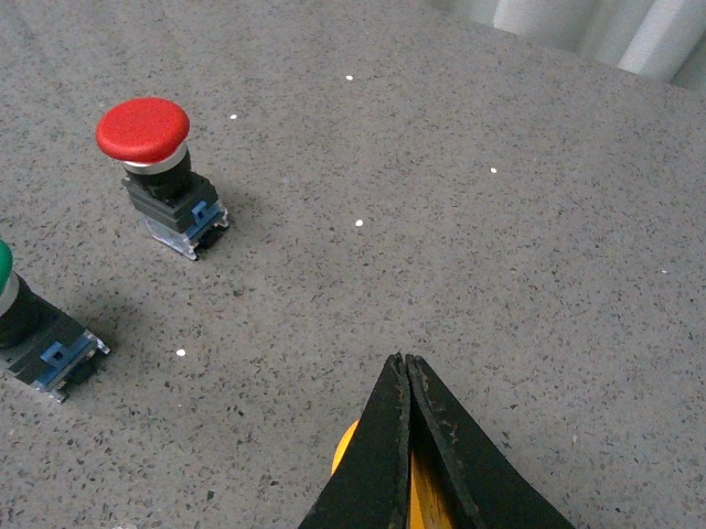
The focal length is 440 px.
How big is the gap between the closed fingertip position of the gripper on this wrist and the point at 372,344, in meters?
0.118

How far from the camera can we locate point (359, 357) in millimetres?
213

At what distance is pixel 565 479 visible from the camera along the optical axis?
0.611 feet

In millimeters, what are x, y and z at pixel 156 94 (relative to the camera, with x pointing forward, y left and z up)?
(321, 145, 130)

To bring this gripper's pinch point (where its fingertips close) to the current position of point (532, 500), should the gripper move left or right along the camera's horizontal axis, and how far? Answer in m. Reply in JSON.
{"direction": "right", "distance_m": 0.017}

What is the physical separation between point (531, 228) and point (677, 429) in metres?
0.124

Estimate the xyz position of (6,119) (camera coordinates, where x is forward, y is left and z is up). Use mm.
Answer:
(301, 240, 104)

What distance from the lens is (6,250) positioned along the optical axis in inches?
6.07

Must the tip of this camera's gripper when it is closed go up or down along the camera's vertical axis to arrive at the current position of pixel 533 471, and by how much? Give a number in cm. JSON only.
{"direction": "down", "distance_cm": 6.5}

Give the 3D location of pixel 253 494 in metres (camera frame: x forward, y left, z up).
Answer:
(0.179, 0.041, -0.092)

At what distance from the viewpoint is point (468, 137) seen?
307 mm

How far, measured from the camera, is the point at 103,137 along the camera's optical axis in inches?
7.23

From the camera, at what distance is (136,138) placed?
0.184 meters

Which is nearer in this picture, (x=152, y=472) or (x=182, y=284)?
(x=152, y=472)

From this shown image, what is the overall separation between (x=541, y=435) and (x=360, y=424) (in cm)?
15.5

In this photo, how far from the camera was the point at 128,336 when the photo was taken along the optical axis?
213 millimetres

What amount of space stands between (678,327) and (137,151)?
0.277 m

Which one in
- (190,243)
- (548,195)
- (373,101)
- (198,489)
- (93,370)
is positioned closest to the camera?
(198,489)

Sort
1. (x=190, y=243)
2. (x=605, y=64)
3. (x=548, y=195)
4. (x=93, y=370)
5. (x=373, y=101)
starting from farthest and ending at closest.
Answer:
(x=605, y=64) > (x=373, y=101) > (x=548, y=195) > (x=190, y=243) > (x=93, y=370)

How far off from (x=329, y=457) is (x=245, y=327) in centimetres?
7.5

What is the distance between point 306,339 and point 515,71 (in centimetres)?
28.6

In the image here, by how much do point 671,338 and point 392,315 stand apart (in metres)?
0.145

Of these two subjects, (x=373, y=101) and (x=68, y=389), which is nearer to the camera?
(x=68, y=389)

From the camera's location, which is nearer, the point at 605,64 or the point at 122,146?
the point at 122,146

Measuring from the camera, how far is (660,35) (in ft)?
1.134

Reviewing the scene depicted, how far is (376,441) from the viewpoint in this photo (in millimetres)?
71

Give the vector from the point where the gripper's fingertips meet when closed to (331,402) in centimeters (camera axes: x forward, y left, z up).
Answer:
(10.0, 1.8, -3.8)
